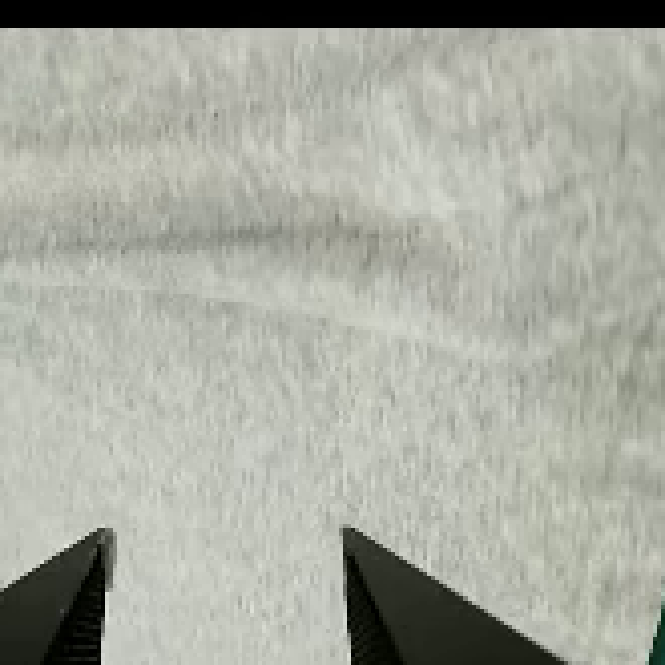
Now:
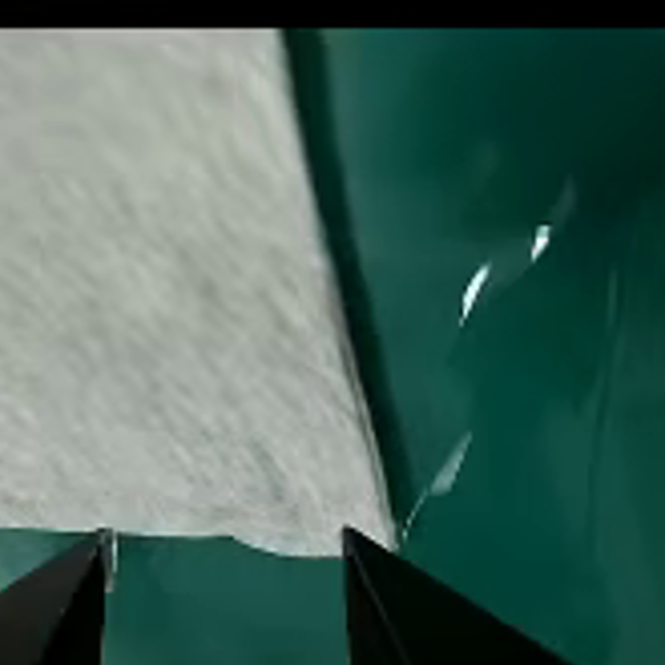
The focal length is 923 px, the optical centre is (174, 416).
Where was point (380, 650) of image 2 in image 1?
on the gripper
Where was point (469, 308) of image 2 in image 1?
out of view
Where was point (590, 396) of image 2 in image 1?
out of view
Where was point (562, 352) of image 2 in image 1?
out of view
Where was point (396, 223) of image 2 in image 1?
out of view
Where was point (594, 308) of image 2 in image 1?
out of view
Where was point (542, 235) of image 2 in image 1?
out of view
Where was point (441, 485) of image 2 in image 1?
out of view
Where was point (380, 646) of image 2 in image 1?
on the gripper
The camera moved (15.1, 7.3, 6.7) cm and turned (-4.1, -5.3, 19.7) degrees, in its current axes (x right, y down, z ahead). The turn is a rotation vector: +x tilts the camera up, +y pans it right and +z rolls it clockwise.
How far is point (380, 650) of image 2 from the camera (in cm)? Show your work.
Match in image 1: it moves with the camera, so can't triangulate
Depth ~ 13.7 cm
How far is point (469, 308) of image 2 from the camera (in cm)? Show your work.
Match in image 1: out of view, so can't triangulate
Depth ~ 21.2 cm
